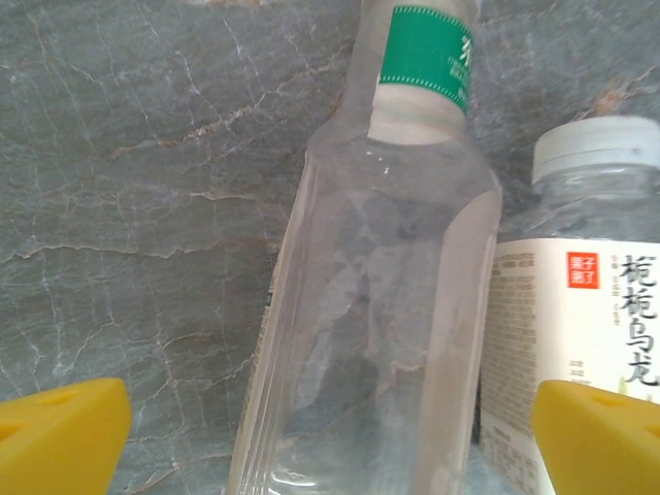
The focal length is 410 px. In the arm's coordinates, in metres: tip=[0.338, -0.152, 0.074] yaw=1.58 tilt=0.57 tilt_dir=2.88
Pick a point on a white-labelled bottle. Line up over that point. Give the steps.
White-labelled bottle: at (588, 309)
Going straight down, the gripper lands at: (304, 355)
Error right in the image: about 0.079 m
Error up in the image: about 0.017 m
Image right, in the arm's axes = (cos(yaw), sin(yaw)) = (cos(1.58), sin(1.58)) = (-0.009, 1.000)
Image up, in the arm's axes = (-sin(yaw), cos(yaw)) = (-1.000, -0.009)
Move = error right * image right + error up * image up = 0.079 * (-0.009, 1.000) + 0.017 * (-1.000, -0.009) = (-0.018, 0.079) m
New position = tip + move = (0.338, -0.152) + (-0.018, 0.079) = (0.320, -0.073) m
Length of the move = sqrt((-0.018)^2 + 0.079^2) = 0.081 m
Lined up before the move (within 0.02 m)? 0.081 >= 0.02, so no
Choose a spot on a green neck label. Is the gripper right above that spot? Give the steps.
Green neck label: at (426, 52)
Going straight down, the gripper lands at: (304, 355)
Error right in the image: about 0.032 m
Error up in the image: about 0.094 m
Image right, in the arm's axes = (cos(yaw), sin(yaw)) = (cos(1.58), sin(1.58)) = (-0.009, 1.000)
Image up, in the arm's axes = (-sin(yaw), cos(yaw)) = (-1.000, -0.009)
Move = error right * image right + error up * image up = 0.032 * (-0.009, 1.000) + 0.094 * (-1.000, -0.009) = (-0.094, 0.031) m
New position = tip + move = (0.338, -0.152) + (-0.094, 0.031) = (0.244, -0.121) m
Length of the move = sqrt((-0.094)^2 + 0.031^2) = 0.099 m
Lined up (within 0.02 m)? 0.099 >= 0.02, so no
